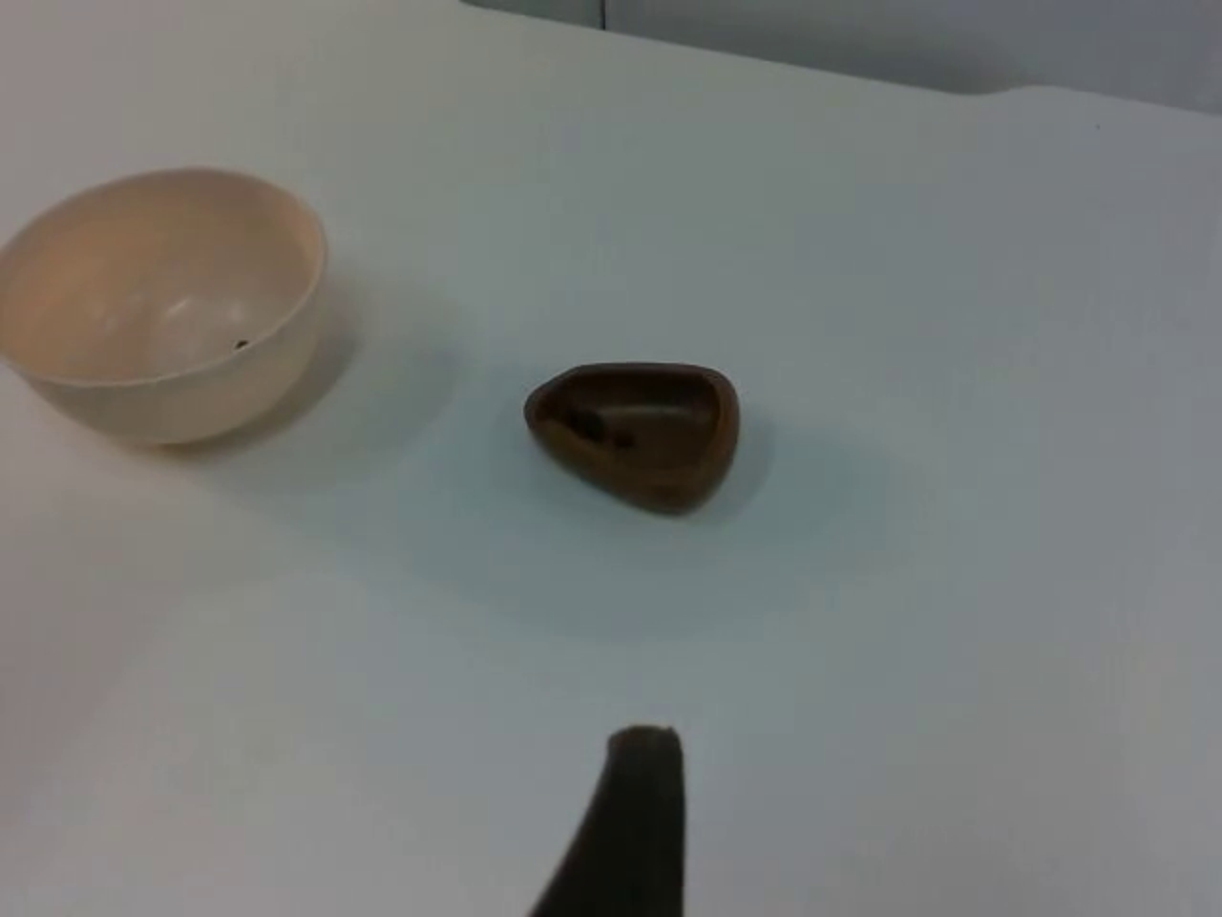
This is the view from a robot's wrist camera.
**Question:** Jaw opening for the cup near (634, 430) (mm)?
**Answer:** 86 mm

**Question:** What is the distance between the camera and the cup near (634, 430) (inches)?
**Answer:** 20.4 in

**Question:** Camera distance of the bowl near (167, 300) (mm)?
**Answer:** 568 mm

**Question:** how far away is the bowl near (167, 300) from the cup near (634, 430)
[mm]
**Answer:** 240 mm

